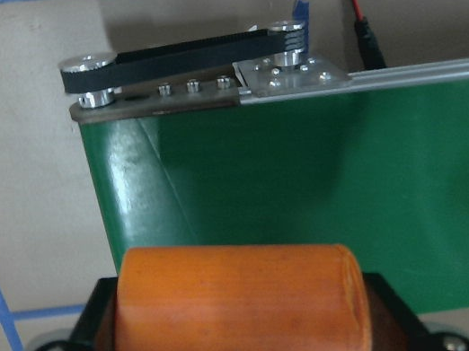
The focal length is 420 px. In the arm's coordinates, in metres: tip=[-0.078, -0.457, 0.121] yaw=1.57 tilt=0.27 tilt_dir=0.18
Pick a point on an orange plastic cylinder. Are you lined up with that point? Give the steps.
Orange plastic cylinder: pixel (217, 298)
Spot straight below the gripper: (222, 208)
Error right in the picture ≈ -0.009 m
Error up in the picture ≈ 0.017 m, after correcting for the viewing angle (in raw pixels, the point is below the landing spot)
Picture right, in the arm's axes = (cos(yaw), sin(yaw)) = (cos(1.57), sin(1.57)) = (0.001, 1.000)
Picture up, in the arm's axes = (-sin(yaw), cos(yaw)) = (-1.000, 0.001)
Move = error right × picture right + error up × picture up = -0.009 × (0.001, 1.000) + 0.017 × (-1.000, 0.001) = (-0.017, -0.009) m
Target = tip + move = (-0.078, -0.457) + (-0.017, -0.009) = (-0.095, -0.466) m
Length of the move = √((-0.017)² + (-0.009)²) = 0.019 m
Lined up (within 0.02 m)? 0.019 < 0.02, so yes
